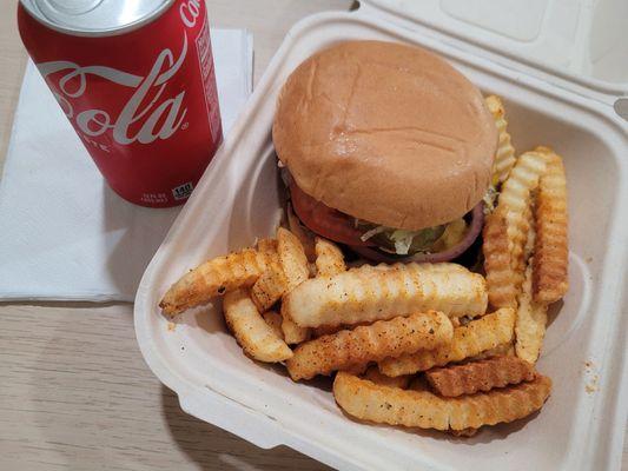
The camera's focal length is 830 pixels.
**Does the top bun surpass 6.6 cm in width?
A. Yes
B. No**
A. Yes

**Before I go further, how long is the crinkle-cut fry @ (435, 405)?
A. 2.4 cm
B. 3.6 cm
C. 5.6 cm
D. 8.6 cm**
D. 8.6 cm

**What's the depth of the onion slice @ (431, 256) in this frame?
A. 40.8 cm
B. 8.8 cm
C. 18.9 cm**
A. 40.8 cm

